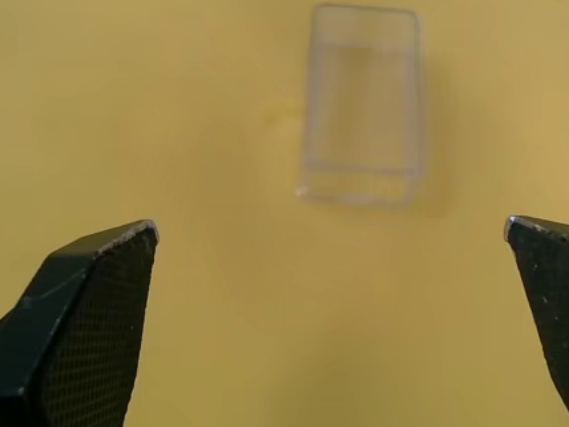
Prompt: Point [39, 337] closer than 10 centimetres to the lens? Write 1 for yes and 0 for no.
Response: 1

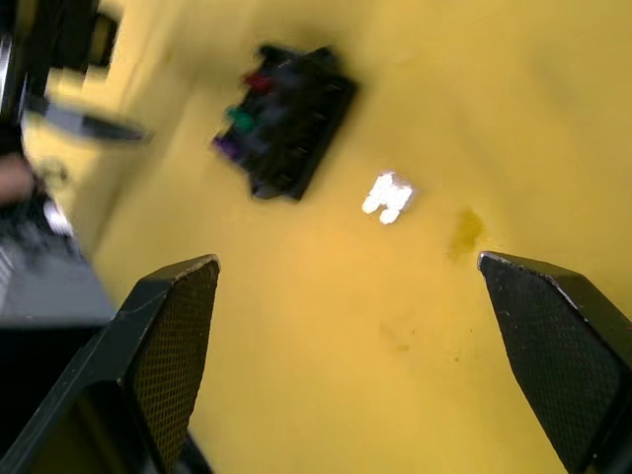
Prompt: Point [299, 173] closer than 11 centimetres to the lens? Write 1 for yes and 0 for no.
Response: 0

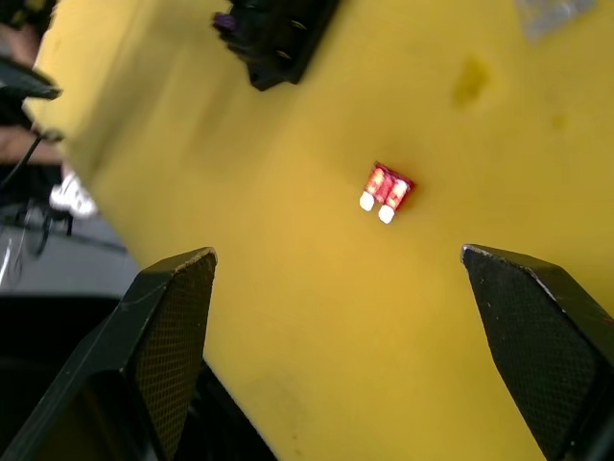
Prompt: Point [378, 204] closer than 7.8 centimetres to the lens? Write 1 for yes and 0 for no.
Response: 0

